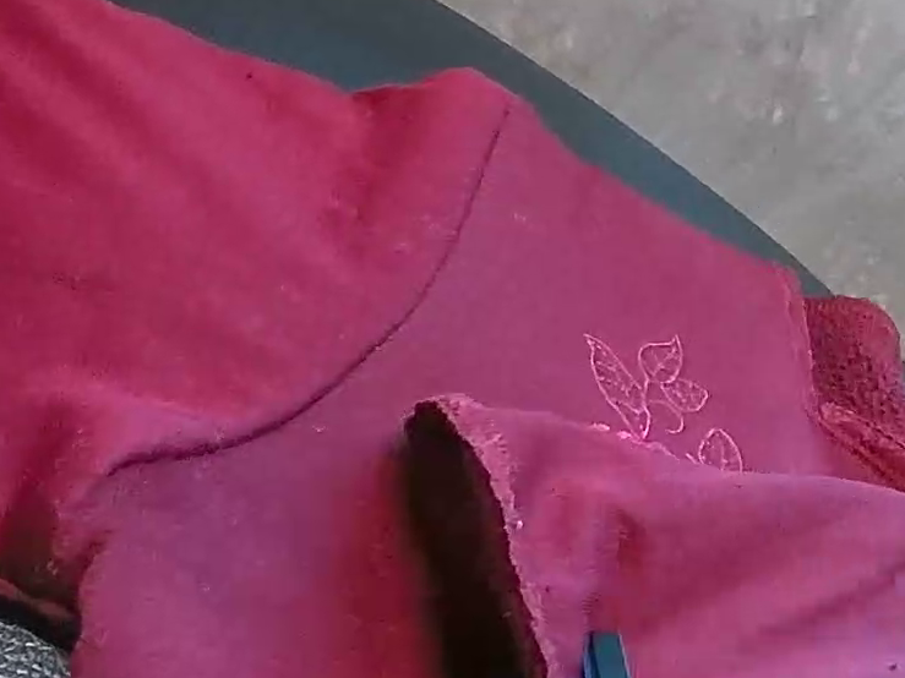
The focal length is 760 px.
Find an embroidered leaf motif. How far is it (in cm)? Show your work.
Position in the image: (620, 389)
Edge pixels: (589, 351), (651, 423)
Span in pixels = sqrt((651 - 589)**2 + (423 - 351)**2) = 95 px
Actual span ~ 2.2 cm
Distance from the camera = focal length * actual span / span in pixels = 760 * 2.2 / 95 = 17.6 cm
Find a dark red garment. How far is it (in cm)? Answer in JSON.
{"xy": [88, 307], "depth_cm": 11.7}
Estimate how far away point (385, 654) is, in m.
0.111
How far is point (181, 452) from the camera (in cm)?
11.2
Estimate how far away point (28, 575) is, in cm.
8.8
